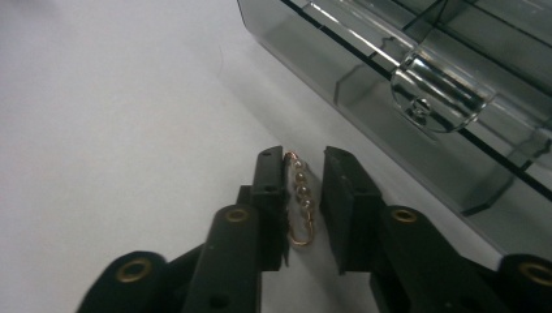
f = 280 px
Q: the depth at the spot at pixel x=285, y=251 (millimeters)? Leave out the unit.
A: 103
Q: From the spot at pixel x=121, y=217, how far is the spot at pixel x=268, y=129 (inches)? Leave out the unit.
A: 2.8
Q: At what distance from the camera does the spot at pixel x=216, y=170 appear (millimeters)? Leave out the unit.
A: 119
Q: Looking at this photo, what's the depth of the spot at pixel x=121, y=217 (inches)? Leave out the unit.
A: 4.5
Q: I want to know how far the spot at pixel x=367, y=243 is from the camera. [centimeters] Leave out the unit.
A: 7.2
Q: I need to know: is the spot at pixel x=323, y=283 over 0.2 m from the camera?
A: no
